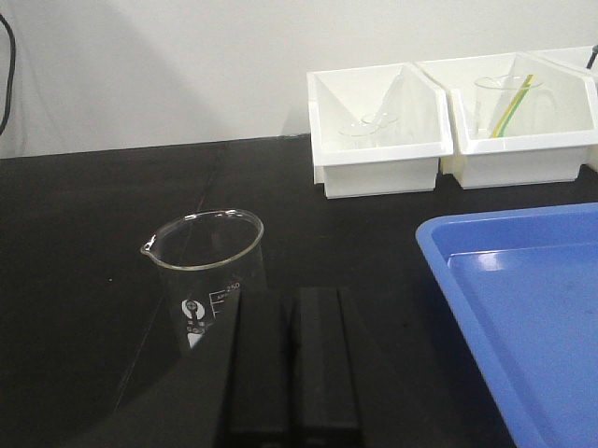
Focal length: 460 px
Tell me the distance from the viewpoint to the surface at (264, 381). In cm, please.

8.2 cm

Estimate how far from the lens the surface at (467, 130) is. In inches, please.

20.0 in

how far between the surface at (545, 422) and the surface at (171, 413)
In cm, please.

27.7 cm

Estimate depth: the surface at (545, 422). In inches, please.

10.6 in

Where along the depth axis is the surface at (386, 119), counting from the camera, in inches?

27.1 in

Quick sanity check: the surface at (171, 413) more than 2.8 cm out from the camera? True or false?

true

